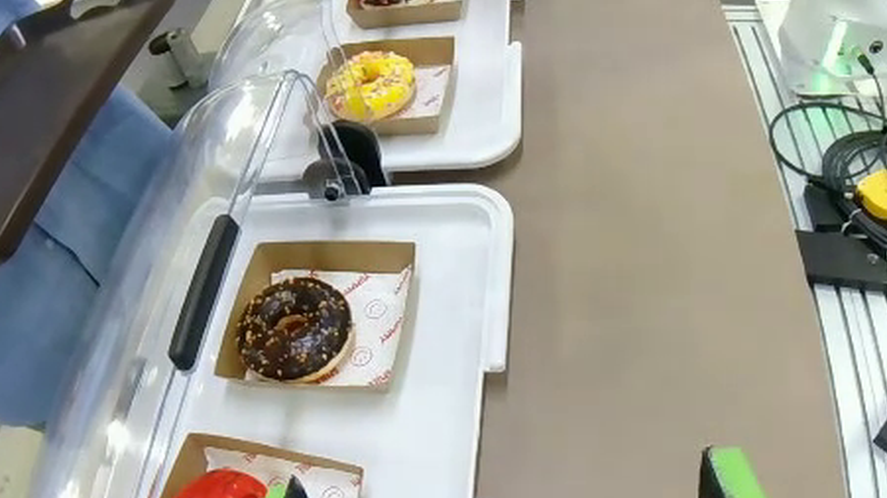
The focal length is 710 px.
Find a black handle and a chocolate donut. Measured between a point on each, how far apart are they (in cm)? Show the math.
Black handle: at (203, 288), depth: about 35.3 cm
Chocolate donut: at (295, 331), depth: about 54.1 cm
Gap across the image: about 3.9 cm
Depth gap = 54.1 - 35.3 = 18.8 cm
Total distance = sqrt(gap across the image^2 + depth gap^2) = sqrt(3.9^2 + 18.8^2) = 19.2 cm
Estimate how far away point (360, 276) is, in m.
0.594
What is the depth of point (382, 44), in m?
0.760
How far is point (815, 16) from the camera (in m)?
0.821
